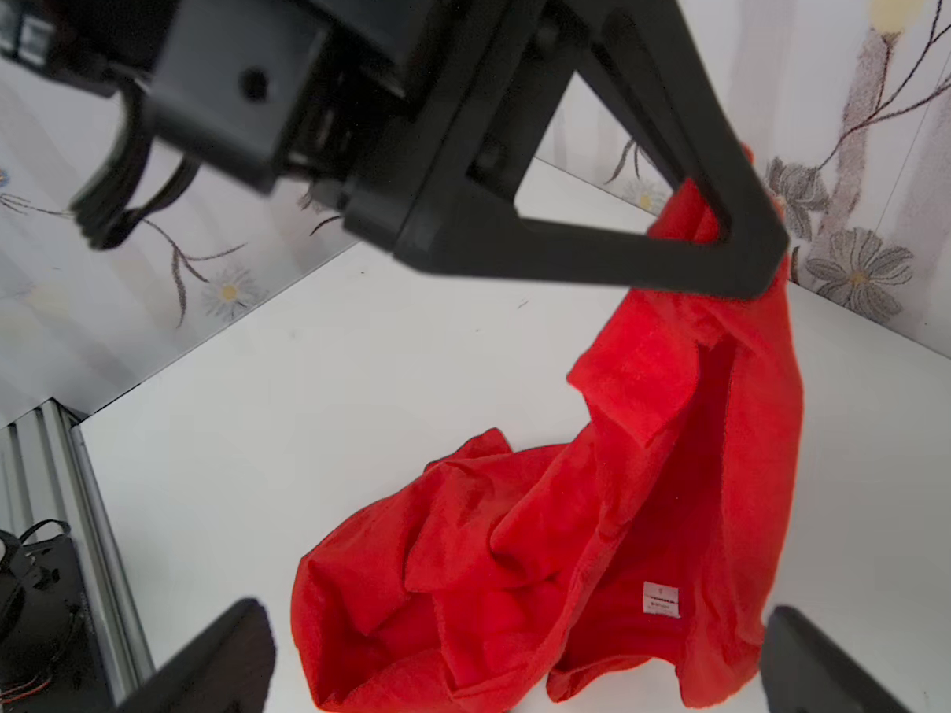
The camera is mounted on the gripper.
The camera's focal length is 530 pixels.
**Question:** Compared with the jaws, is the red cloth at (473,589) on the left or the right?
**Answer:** left

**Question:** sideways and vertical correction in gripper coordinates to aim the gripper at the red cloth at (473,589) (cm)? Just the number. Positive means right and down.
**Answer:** [-2.1, 18.7]

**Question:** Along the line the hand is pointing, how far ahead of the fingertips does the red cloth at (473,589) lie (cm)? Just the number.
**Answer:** 16.6

